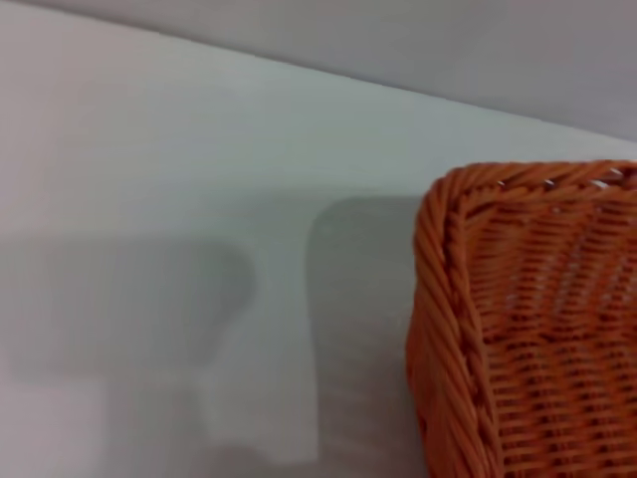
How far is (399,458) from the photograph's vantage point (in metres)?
0.253

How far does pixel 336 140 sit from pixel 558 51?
0.133 meters

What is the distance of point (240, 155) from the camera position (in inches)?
11.62

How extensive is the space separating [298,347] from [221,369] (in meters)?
0.035

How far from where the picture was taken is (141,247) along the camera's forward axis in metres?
0.256

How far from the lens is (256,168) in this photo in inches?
11.61

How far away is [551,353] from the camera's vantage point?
29.1 cm

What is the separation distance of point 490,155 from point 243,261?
6.82 inches

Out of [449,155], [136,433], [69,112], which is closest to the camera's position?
[136,433]

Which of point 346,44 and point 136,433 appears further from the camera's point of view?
point 346,44

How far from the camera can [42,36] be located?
28.6cm

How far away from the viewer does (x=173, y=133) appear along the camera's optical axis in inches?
11.32

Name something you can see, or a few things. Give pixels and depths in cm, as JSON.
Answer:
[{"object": "basket", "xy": [529, 329], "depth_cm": 29.5}]

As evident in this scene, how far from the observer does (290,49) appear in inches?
12.74

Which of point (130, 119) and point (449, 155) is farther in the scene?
point (449, 155)

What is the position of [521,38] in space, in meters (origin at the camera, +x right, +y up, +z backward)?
(0.111, 0.108, -0.326)

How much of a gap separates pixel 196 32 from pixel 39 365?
0.181m

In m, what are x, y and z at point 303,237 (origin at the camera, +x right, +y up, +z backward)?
(-0.004, 0.002, -0.286)
